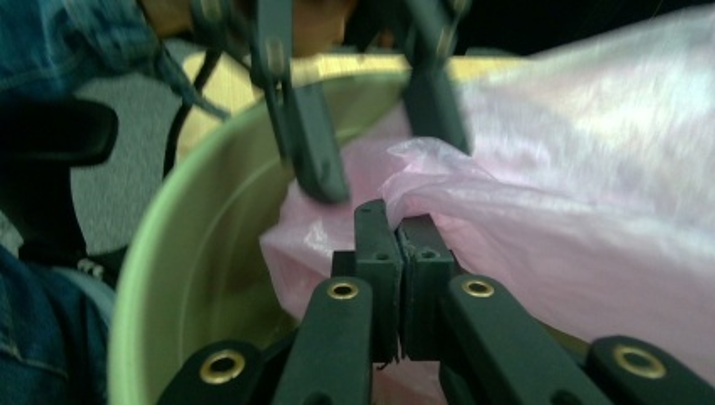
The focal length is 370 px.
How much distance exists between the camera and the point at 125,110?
1.263m

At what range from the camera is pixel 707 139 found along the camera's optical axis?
0.360ft

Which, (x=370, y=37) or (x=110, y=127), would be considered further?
(x=110, y=127)

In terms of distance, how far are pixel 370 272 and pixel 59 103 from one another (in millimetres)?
451

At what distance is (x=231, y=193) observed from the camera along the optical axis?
16.1 cm

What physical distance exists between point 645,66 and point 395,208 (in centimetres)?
12.9

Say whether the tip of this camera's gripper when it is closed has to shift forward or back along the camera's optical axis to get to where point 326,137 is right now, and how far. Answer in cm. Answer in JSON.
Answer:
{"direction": "back", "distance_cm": 2.2}

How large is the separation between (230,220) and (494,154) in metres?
0.115

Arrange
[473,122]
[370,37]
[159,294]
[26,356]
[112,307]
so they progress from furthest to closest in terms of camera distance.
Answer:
1. [112,307]
2. [26,356]
3. [370,37]
4. [473,122]
5. [159,294]

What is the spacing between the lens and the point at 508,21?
1.420 metres

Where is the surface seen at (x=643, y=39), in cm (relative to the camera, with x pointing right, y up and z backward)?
(12.7, 7.2, -16.1)

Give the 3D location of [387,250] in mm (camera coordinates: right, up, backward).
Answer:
(7, -11, -81)

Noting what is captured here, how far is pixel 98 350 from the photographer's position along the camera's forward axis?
0.299 m

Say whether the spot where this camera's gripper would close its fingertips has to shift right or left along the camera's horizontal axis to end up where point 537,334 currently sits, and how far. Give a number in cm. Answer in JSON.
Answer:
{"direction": "right", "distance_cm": 1.9}

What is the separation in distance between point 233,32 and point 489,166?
93 mm

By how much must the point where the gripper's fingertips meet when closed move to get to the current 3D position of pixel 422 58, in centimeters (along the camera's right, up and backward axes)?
(1.5, 5.8, -1.8)

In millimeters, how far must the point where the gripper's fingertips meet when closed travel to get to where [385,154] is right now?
24

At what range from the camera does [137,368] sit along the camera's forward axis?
9.4cm

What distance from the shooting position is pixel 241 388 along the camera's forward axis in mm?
50

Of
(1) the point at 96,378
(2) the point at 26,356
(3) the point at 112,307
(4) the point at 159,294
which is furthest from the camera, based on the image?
(3) the point at 112,307

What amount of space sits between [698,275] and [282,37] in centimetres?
12.3

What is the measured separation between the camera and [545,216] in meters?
0.092

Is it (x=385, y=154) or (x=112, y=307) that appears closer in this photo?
(x=385, y=154)

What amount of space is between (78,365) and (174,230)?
236 millimetres

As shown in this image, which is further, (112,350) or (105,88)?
(105,88)

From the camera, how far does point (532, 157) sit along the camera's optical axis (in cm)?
12.5

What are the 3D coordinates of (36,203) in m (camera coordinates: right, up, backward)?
(-0.354, -0.001, -0.402)
